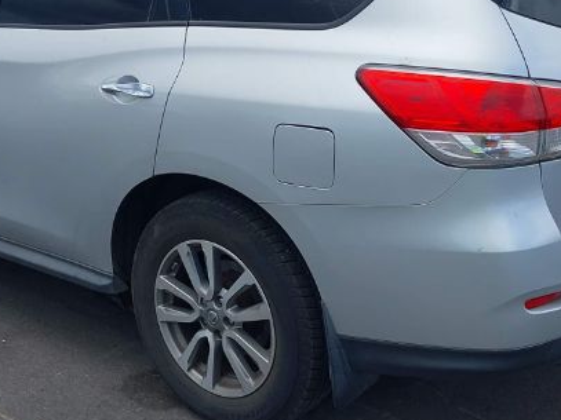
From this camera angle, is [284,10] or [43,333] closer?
[284,10]

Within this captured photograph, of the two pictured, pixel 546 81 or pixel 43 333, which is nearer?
pixel 546 81

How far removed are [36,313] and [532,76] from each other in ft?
8.26

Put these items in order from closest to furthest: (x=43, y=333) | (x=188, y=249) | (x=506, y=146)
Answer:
(x=506, y=146) < (x=188, y=249) < (x=43, y=333)

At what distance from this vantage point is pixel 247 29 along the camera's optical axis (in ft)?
10.4

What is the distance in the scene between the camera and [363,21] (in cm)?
293

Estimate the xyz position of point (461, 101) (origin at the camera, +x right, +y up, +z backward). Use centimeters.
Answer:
(48, 29, -274)

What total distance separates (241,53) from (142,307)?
1.00m

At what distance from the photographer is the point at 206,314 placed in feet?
11.0

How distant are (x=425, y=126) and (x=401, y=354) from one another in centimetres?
67

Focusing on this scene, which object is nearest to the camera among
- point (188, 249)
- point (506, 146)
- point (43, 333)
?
point (506, 146)

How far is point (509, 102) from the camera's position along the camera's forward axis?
273 centimetres

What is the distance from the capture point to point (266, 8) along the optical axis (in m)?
3.16

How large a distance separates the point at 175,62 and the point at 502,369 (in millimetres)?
1371

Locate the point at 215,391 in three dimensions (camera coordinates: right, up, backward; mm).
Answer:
(-216, -598, -3426)

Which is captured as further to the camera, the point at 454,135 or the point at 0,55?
the point at 0,55

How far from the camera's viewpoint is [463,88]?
274 centimetres

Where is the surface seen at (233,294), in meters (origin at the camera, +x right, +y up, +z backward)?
(-0.15, -0.26, -3.25)

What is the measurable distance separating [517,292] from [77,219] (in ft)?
5.36

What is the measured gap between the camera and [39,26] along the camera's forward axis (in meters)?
3.76

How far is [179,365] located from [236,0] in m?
1.24

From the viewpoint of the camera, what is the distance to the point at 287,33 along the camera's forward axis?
3059 millimetres

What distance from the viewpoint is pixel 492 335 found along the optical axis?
2841 millimetres
